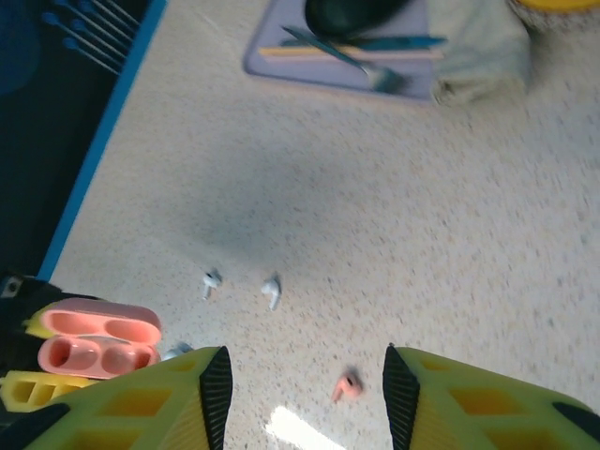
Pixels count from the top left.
**Question:** If I put my fingers on the right side of the lid, from the camera's view, are they between the lid and the white earbud at 272,286?
A. yes
B. no
**Answer:** A

**Question:** Between the white earbud at 272,286 and the lid, which would max() with key set to pixel x return, the lid or the white earbud at 272,286?
A. the white earbud
B. the lid
**Answer:** A

**Question:** For the lid and the white earbud at 272,286 to be equally far from the camera by moving only the white earbud at 272,286, should the white earbud at 272,286 go toward the camera or away from the camera?
A. away from the camera
B. toward the camera
**Answer:** B

**Question:** Would it be a mistake to say the white earbud at 272,286 is farther from the camera than the lid?
A. yes
B. no
**Answer:** B

